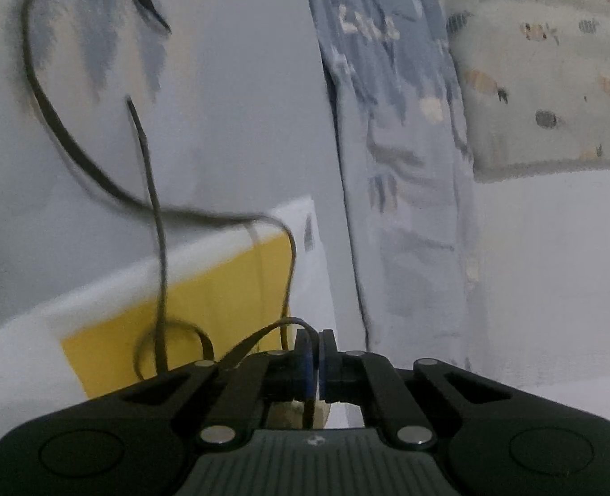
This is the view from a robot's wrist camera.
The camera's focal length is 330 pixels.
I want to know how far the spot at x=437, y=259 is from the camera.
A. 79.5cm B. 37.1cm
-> A
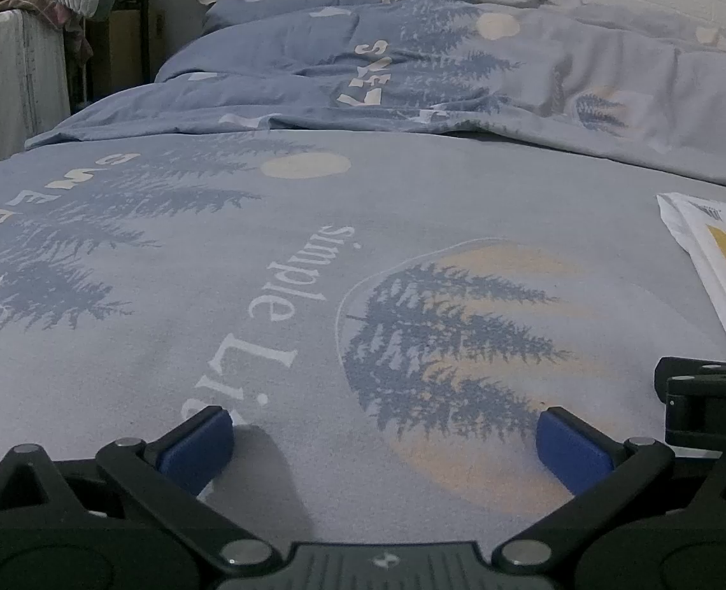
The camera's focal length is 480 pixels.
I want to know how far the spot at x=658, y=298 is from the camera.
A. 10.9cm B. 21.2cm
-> B
